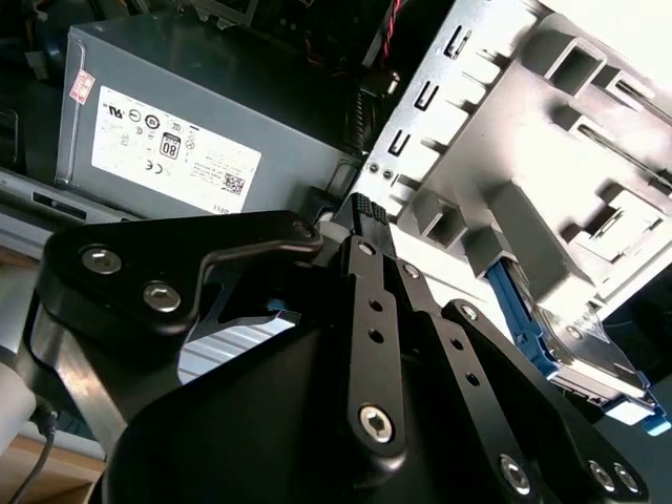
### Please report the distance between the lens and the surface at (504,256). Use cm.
about 37.0 centimeters

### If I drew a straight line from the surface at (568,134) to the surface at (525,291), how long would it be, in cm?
about 13.4 centimeters

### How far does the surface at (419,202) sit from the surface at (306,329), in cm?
about 30.8 centimeters

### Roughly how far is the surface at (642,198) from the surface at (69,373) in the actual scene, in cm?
about 43.1 centimeters

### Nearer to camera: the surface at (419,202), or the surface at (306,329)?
the surface at (306,329)

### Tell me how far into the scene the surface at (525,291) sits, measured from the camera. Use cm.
about 33.3 centimeters

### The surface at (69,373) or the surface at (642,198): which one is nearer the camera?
the surface at (69,373)

